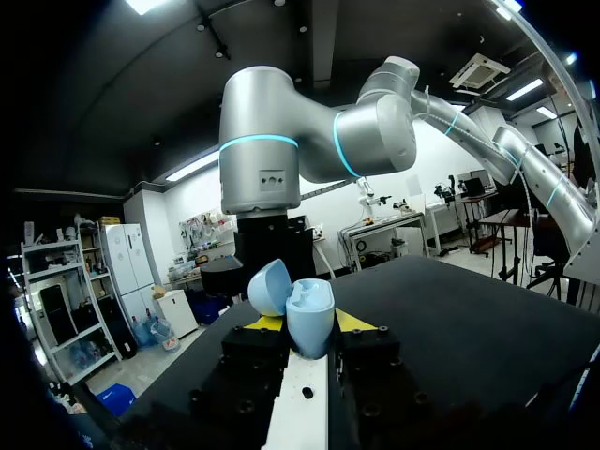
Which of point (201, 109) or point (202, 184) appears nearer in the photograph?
point (201, 109)

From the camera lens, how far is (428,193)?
2931mm

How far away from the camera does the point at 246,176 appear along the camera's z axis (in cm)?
18.2

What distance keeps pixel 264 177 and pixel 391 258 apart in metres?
2.779

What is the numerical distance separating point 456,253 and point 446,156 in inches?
74.64

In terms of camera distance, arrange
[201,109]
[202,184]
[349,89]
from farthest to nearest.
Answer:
1. [202,184]
2. [349,89]
3. [201,109]

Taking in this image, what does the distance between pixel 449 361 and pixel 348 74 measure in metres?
3.594

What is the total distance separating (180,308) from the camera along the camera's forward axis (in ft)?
6.974

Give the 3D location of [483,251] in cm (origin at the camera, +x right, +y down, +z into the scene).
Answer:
(219.2, 20.4, 185.8)

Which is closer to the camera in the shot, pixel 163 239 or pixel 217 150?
pixel 217 150

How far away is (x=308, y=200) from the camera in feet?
10.067

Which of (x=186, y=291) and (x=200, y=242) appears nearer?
(x=186, y=291)

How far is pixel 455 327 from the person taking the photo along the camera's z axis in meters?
0.211

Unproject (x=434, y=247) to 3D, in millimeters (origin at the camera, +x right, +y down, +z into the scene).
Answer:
(2019, 201, 2872)

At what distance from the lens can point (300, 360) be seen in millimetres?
254

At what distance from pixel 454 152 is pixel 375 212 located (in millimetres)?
2215

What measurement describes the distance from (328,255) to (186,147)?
3109 millimetres

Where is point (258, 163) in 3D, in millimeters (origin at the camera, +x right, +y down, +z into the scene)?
(-55, -72, 181)

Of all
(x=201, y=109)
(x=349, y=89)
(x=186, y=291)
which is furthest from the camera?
(x=186, y=291)

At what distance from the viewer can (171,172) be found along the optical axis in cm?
278.8

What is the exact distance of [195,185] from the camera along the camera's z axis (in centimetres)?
318.1

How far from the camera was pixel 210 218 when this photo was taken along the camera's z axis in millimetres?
3134

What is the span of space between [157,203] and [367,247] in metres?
4.007
